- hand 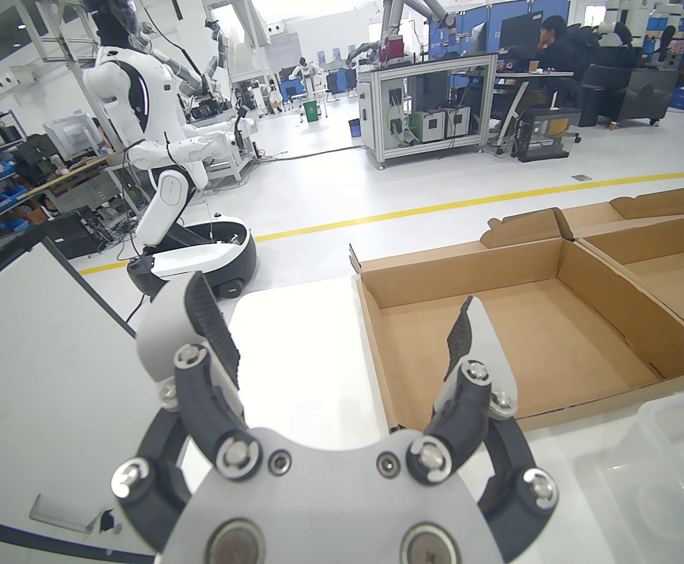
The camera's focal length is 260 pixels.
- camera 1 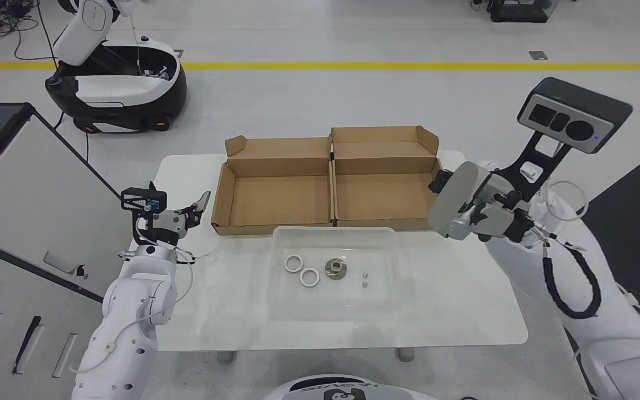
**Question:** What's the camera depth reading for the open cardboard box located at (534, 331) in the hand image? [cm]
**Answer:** roughly 32.4 centimeters

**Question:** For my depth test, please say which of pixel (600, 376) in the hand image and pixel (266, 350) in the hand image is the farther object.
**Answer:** pixel (266, 350) in the hand image

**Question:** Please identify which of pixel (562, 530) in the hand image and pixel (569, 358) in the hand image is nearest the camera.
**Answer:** pixel (562, 530) in the hand image

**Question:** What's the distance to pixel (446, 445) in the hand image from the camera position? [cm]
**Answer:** roughly 6.3 centimeters

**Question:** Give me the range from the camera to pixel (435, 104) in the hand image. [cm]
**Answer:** roughly 287.0 centimeters

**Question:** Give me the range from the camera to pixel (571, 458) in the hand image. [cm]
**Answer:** roughly 21.8 centimeters

